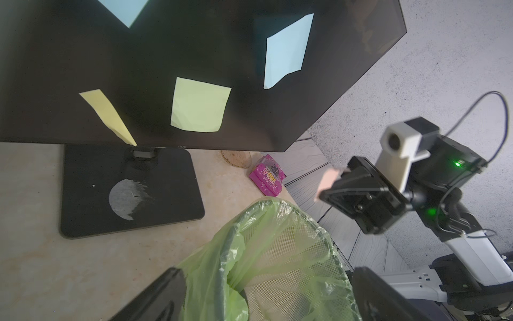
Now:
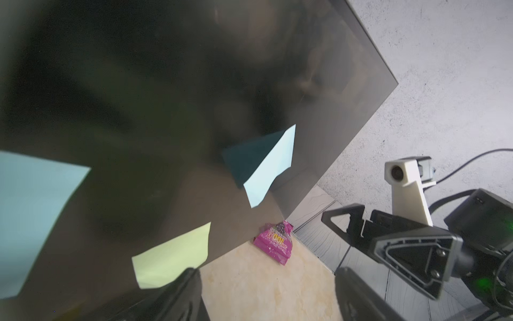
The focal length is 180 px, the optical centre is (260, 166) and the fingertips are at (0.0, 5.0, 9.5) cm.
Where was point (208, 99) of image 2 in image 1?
out of view
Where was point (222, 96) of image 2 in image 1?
out of view
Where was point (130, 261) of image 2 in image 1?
[175, 80]
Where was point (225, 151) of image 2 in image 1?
[256, 19]
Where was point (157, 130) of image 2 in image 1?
out of view
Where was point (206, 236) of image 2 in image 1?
[224, 103]
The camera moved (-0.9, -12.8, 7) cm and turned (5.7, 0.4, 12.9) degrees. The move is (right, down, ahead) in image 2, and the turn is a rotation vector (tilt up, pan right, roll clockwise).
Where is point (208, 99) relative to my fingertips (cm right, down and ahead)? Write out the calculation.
In image 1: out of view, so can't triangulate
Depth: about 9.9 cm
Right of the camera: about -2.8 cm
Down from the camera: about -3.5 cm
Offset = (right, down, depth) - fingertips = (-2.8, -3.5, 9.9) - (0.0, 5.0, 9.5) = (-2.8, -8.5, 0.4) cm
Between the fingers? no
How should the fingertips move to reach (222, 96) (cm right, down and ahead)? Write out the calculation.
In image 1: out of view, so can't triangulate
Depth: about 10.3 cm
Right of the camera: about -2.2 cm
Down from the camera: about -3.8 cm
Offset = (right, down, depth) - fingertips = (-2.2, -3.8, 10.3) - (0.0, 5.0, 9.5) = (-2.2, -8.8, 0.8) cm
Between the fingers? no
